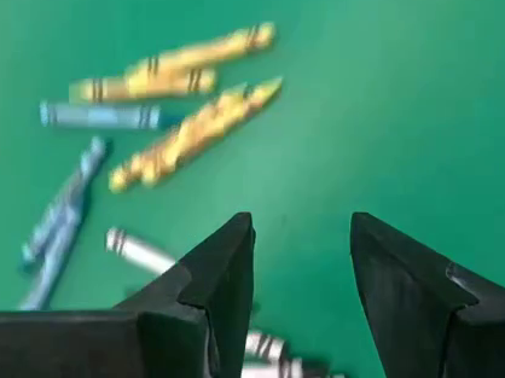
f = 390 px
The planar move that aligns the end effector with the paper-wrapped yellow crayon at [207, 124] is 4.4cm to the left and 0.0cm up.
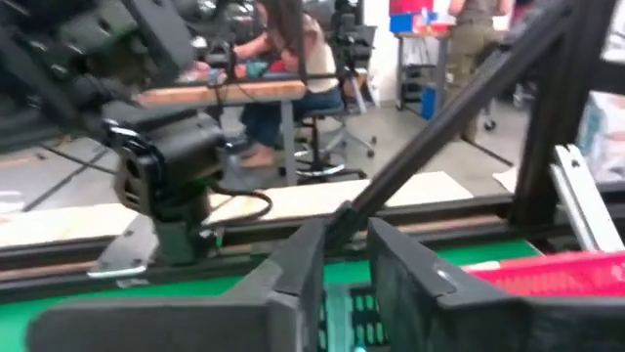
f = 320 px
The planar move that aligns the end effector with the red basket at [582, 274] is 18.3cm to the right and 8.7cm down.
